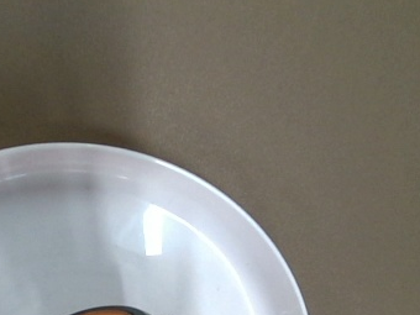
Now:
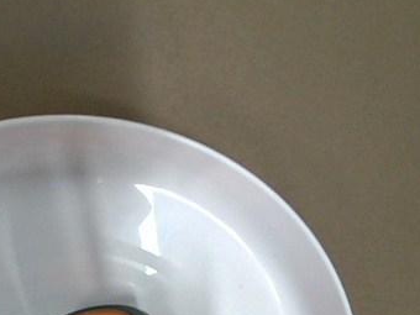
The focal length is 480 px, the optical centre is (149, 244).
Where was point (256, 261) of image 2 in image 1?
[231, 269]
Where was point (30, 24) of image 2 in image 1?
[50, 63]
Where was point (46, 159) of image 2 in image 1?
[58, 177]
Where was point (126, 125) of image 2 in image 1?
[126, 153]
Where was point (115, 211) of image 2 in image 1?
[114, 222]
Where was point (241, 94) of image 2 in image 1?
[225, 127]
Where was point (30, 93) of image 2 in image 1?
[47, 120]
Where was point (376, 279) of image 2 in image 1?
[336, 289]
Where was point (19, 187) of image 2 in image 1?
[35, 198]
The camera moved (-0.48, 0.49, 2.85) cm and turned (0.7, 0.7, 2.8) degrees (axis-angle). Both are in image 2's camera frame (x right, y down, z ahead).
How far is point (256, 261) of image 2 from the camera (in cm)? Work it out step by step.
Match in image 1: (231, 269)
Lens distortion: small
Corrected for the turn = (231, 269) rotated by (-0.7, -0.7, -2.8) degrees = (226, 271)
Shift in x = 226 - 256 = -30 px
Pixels from centre = 226 - 149 = 77 px
Depth = (focal length * move right - pixels from centre * move ahead) / shift = (480 * (-0.48) - 77 * 2.85) / (-30) = (-230.4 - 219.45) / (-30) = -449.85 / (-30) = 15.0 cm
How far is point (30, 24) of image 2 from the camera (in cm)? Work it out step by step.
Match in image 1: (50, 63)
Lens distortion: small
Corrected for the turn = (50, 63) rotated by (-0.7, -0.7, -2.8) degrees = (36, 74)
Shift in y = 74 - 24 = 50 px
Pixels from centre = 74 - 244 = -170 px
Depth = (focal length * move down - pixels from centre * move ahead) / shift = (480 * 0.49 - (-170) * 2.85) / 50 = (235.2 - (-484.5)) / 50 = 719.7 / 50 = 14.4 cm
